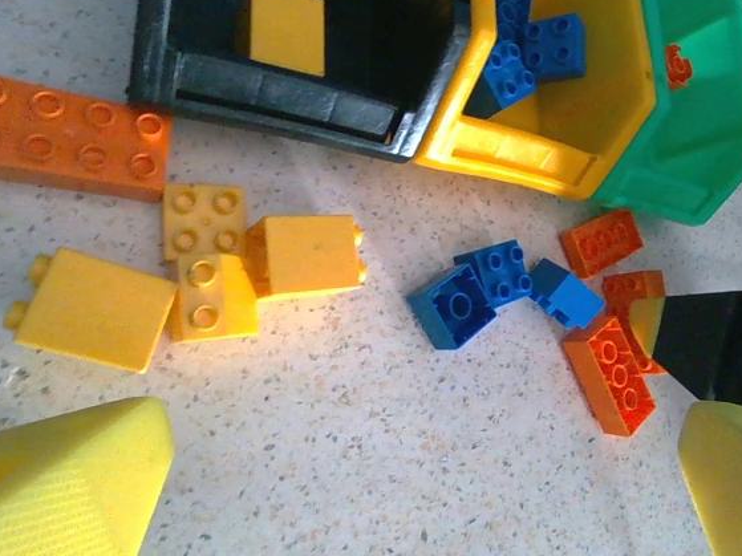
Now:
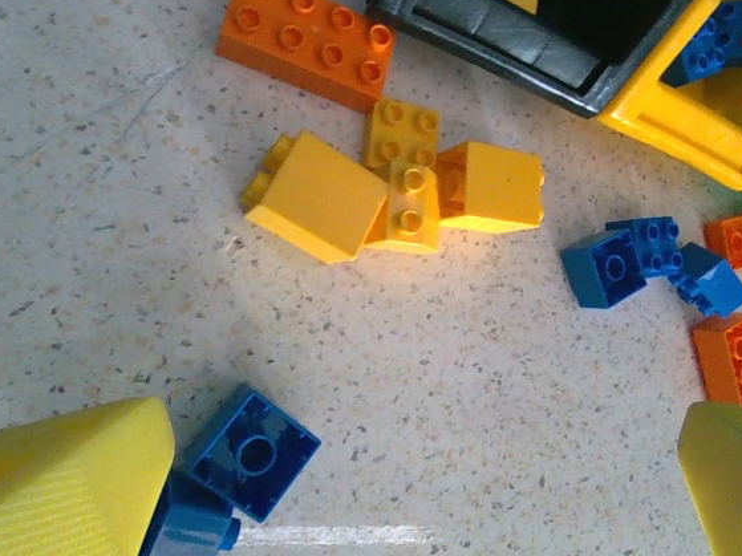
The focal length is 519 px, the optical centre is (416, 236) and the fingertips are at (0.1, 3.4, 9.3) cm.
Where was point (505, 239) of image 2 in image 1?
[342, 298]
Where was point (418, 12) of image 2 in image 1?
[184, 96]
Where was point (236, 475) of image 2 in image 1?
out of view
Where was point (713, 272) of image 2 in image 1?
[561, 288]
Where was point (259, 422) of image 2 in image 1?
out of view
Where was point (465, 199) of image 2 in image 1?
[270, 278]
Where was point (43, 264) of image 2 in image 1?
out of view
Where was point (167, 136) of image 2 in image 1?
out of view
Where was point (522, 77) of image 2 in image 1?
[320, 137]
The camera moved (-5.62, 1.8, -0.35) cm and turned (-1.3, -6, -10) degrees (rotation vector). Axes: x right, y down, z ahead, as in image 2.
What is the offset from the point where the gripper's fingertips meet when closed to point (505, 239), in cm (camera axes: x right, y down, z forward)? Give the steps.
Same point in image 1: (342, 298)
Lens distortion: small
Without the rotation = (342, 298) rotated by (1.3, 6, 10) degrees = (388, 277)
Disparity in x = 388 - 505 = -117 px
Pixels from centre = 388 - 416 = -28 px
Depth = (focal length × move right - pixels from centre × move ahead) / disparity = (519 × (-5.62) - (-28) × (-0.35)) / (-117) = (-2916.78 - 9.8) / (-117) = -2926.58 / (-117) = 25.0 cm
Right of the camera = (x - centre x) × depth / focal length = (505 - 416) × 25.0 / 519 = 4.3 cm
Down from the camera = (y - centre y) × depth / focal length = (239 - 236) × 25.0 / 519 = 0.1 cm
Offset = (right, down, depth) - fingertips = (4.3, 0.1, 25.0) - (0.1, 3.4, 9.3) = (4.2, -3.3, 15.7) cm
Is that point where the fingertips would close? no
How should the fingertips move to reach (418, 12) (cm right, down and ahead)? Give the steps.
Same point in image 1: (184, 96)
Lens distortion: small
Without the rotation = (184, 96) rotated by (1.3, 6, 10) degrees = (272, 56)
Disparity in x = 272 - 418 = -146 px
Pixels from centre = 272 - 416 = -144 px
Depth = (focal length × move right - pixels from centre × move ahead) / disparity = (519 × (-5.62) - (-144) × (-0.35)) / (-146) = (-2916.78 - 50.4) / (-146) = -2967.18 / (-146) = 20.3 cm
Right of the camera = (x - centre x) × depth / focal length = (418 - 416) × 20.3 / 519 = 0.1 cm
Down from the camera = (y - centre y) × depth / focal length = (12 - 236) × 20.3 / 519 = -8.8 cm
Offset = (right, down, depth) - fingertips = (0.1, -8.8, 20.3) - (0.1, 3.4, 9.3) = (0.0, -12.2, 11.0) cm
Is that point where the fingertips would close? no
